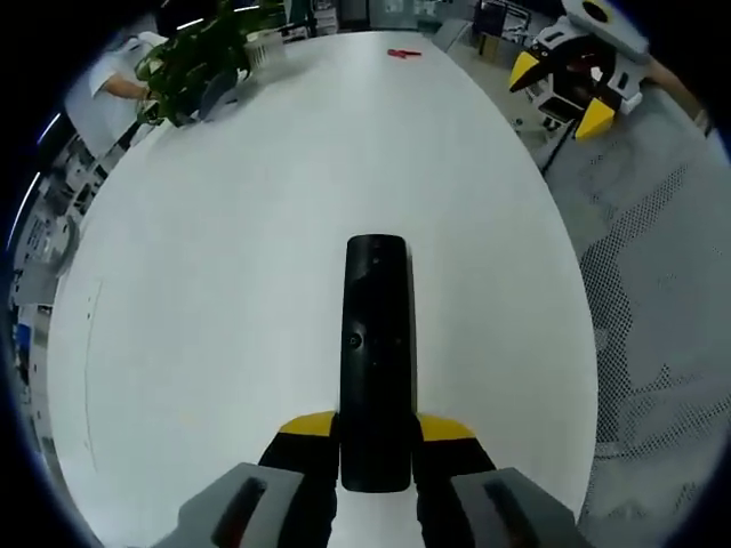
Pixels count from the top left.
nearer to lens (the white table @ 229,285 / the long black remote control @ 377,354): The long black remote control
depth reading for the spot at pixel 507,185: 18 cm
distance camera to the spot at pixel 215,352: 14 cm
nearer the camera, the spot at pixel 532,401 or the spot at pixel 439,207: The spot at pixel 532,401
